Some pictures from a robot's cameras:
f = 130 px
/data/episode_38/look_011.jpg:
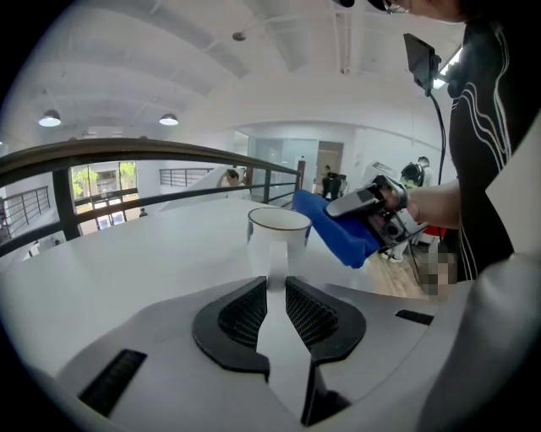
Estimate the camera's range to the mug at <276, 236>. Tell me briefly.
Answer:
Roughly 0.14 m from the viewpoint.
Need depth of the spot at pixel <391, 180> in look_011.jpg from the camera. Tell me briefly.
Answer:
Looks like 0.17 m.
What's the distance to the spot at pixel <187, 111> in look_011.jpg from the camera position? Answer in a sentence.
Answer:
It's 3.38 m away.
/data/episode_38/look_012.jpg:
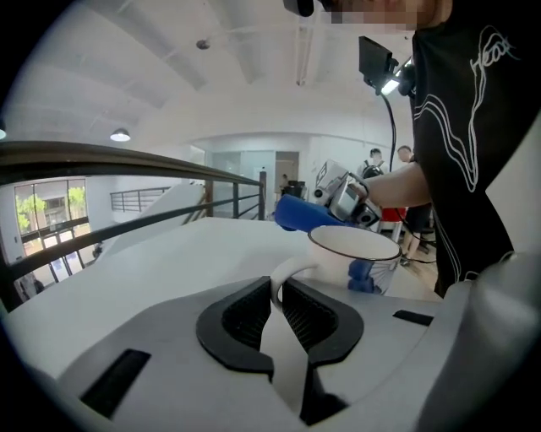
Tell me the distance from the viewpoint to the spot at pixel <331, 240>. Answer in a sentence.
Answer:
It's about 0.13 m away.
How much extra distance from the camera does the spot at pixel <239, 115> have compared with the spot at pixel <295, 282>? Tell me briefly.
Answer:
2.44 m farther.
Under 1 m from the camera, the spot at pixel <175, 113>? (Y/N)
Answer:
N
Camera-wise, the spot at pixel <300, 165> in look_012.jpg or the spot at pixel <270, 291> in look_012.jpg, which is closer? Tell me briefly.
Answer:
Looks like the spot at pixel <270, 291> in look_012.jpg.
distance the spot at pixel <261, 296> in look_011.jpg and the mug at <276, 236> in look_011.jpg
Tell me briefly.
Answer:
Just about 0.06 m.
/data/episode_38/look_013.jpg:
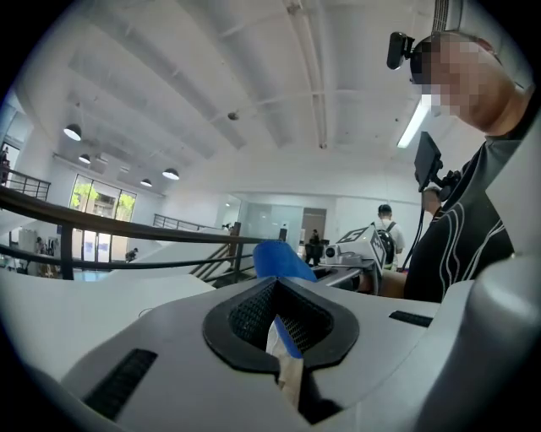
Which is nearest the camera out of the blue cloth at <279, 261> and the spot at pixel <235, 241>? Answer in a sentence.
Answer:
It's the blue cloth at <279, 261>.
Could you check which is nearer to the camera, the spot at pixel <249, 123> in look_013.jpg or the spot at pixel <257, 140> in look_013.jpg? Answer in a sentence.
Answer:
The spot at pixel <249, 123> in look_013.jpg is nearer the lens.
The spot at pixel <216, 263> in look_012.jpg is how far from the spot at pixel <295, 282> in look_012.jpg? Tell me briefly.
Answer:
Roughly 0.19 m.
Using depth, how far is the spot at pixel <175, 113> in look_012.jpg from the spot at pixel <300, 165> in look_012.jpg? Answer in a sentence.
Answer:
I get 4.38 m.
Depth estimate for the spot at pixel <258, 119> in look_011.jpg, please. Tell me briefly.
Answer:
2.79 m or so.
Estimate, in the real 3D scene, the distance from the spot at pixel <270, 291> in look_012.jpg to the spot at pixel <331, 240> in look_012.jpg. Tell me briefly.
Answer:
About 0.08 m, straight-line.
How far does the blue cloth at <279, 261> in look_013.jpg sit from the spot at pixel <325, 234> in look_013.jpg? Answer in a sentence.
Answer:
I'd say 4.77 m.
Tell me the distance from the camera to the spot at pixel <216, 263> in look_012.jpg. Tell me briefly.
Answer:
0.22 m from the camera.
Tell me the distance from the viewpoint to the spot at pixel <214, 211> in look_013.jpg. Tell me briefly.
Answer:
Around 4.03 m.
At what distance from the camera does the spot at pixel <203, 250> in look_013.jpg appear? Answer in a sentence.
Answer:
I'd say 2.57 m.
